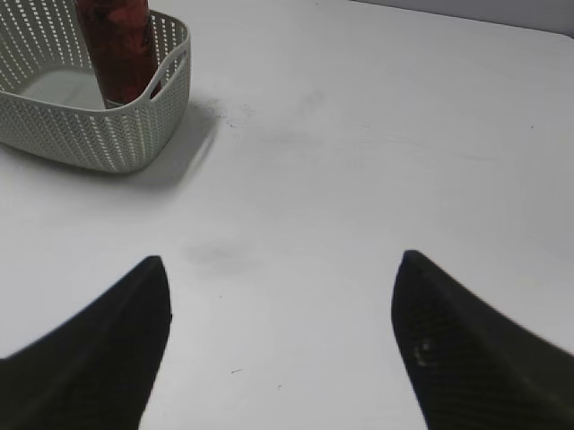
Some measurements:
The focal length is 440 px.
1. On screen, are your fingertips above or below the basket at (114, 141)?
below
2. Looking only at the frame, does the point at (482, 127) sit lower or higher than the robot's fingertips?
higher
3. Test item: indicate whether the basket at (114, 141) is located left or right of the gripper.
left
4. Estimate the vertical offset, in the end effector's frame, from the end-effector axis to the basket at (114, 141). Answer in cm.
3.2 down
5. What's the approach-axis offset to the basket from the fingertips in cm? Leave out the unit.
24.8
